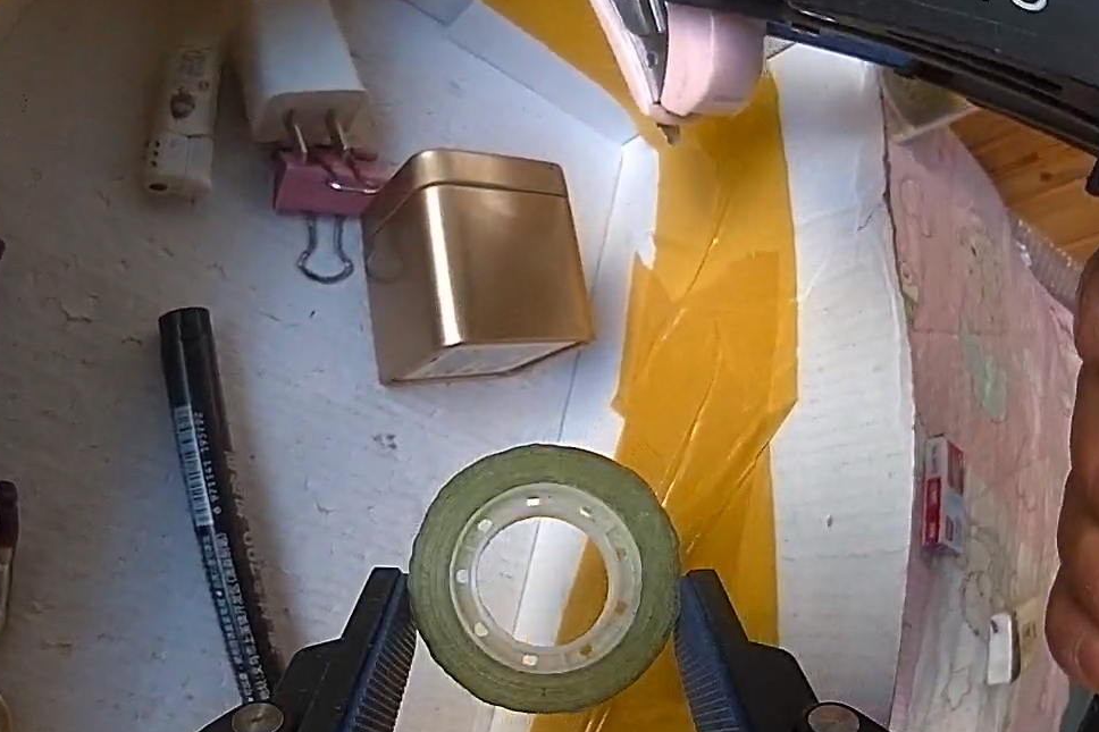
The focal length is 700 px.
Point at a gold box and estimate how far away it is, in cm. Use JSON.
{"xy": [476, 279], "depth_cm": 16.4}
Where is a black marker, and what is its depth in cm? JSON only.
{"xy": [185, 331], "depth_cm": 15.2}
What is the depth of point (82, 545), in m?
0.139
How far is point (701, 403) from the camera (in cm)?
18.2
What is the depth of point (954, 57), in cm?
7.1
